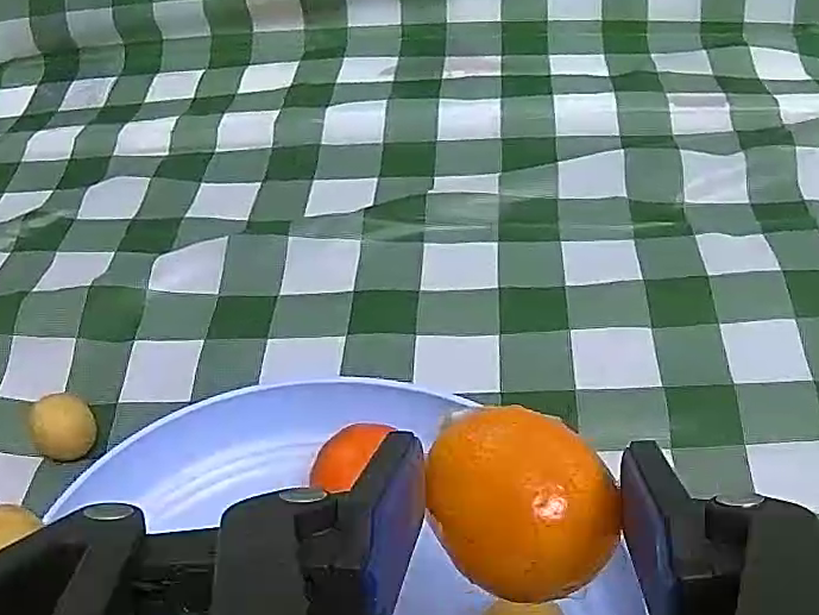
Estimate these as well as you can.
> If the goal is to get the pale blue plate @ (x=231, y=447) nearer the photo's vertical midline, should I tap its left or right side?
Left
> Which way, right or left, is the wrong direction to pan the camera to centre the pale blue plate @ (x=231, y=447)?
Right
